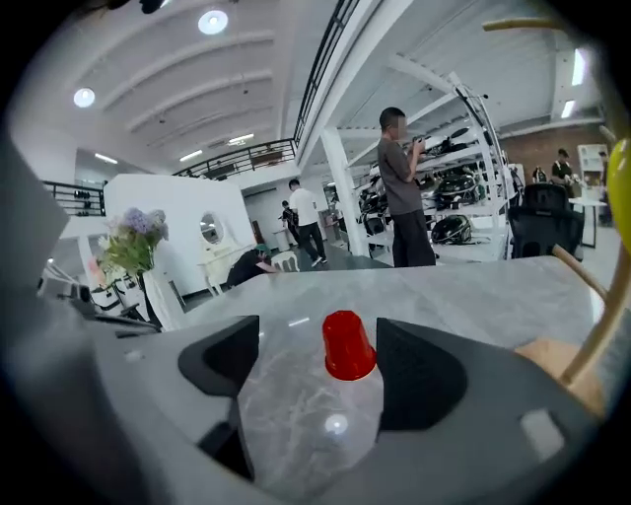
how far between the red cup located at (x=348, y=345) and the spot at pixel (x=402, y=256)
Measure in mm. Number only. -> 1255
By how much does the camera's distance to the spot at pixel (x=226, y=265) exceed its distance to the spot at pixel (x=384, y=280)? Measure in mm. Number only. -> 1899
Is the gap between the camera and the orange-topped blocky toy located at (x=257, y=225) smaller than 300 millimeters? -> No orange-topped blocky toy visible.
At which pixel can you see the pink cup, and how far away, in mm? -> Not visible.
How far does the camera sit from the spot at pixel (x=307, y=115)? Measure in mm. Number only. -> 2951
